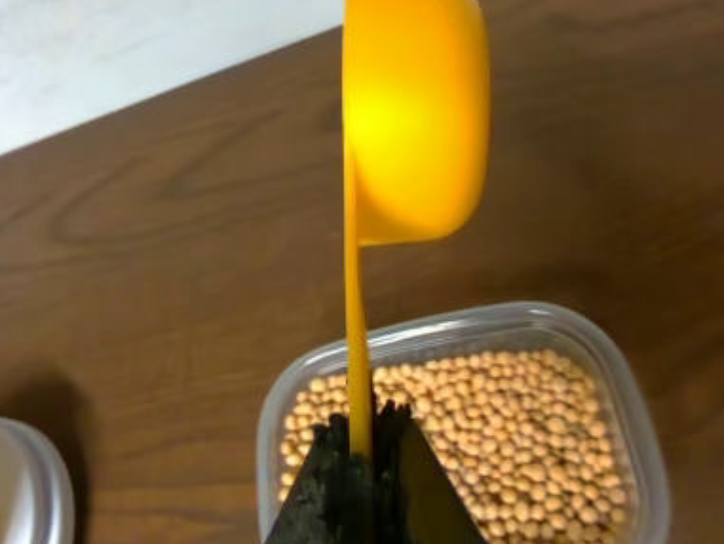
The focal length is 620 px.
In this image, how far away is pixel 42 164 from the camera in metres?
0.526

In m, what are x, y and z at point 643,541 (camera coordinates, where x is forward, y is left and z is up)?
(0.216, -0.097, -0.093)

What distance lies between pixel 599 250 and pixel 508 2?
0.683 feet

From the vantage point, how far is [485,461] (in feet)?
0.899

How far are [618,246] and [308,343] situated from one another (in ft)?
0.606

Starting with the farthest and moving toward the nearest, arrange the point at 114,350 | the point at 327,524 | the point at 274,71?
the point at 274,71, the point at 114,350, the point at 327,524

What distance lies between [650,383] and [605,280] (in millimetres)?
59

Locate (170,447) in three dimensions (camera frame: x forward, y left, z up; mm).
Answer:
(371, 115, -105)

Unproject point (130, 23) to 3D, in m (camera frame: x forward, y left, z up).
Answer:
(0.453, 0.174, 0.186)

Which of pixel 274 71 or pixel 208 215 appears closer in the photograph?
pixel 208 215

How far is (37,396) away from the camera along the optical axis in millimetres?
420

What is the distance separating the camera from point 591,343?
0.248 metres

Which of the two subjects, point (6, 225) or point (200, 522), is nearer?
point (200, 522)

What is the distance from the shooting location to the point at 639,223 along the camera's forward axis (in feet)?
1.122

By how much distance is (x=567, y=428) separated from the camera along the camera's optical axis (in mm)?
269

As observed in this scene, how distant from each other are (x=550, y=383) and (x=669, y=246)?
0.386ft

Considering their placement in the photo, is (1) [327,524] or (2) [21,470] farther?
(2) [21,470]

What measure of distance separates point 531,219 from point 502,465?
151 millimetres

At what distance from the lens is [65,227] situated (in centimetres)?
48.3

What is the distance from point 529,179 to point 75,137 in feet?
1.271

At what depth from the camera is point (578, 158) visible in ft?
1.214

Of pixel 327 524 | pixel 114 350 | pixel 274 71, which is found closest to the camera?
pixel 327 524

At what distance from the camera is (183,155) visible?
1.561 feet
